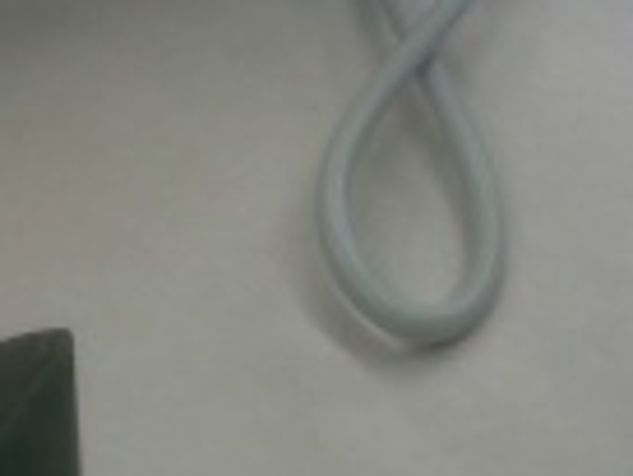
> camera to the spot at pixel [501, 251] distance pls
~0.207 m
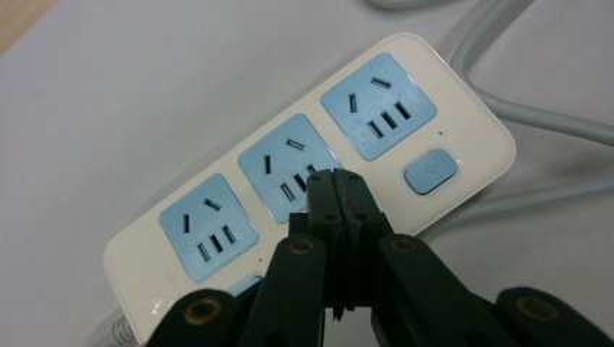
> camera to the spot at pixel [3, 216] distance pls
~0.183 m
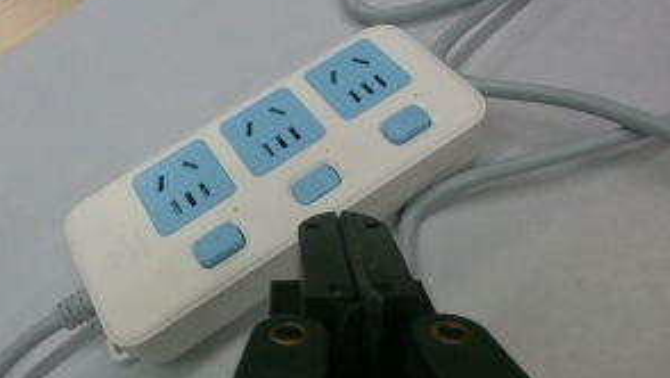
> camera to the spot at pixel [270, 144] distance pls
~0.198 m
